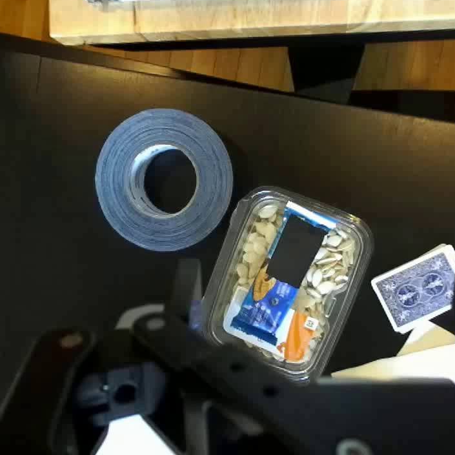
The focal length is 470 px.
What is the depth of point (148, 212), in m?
0.529
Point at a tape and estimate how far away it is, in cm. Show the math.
Location: (161, 130)
Opposite edges: (141, 247), (186, 112)
Apparent span = √((186 - 141)² + (247 - 112)²) = 142 px
Physical span ≈ 15.4 cm
Depth = focal length · physical span / apparent span = 470 · 15.4 / 142 = 51.0 cm
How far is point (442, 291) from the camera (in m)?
0.512
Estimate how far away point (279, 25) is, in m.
0.501
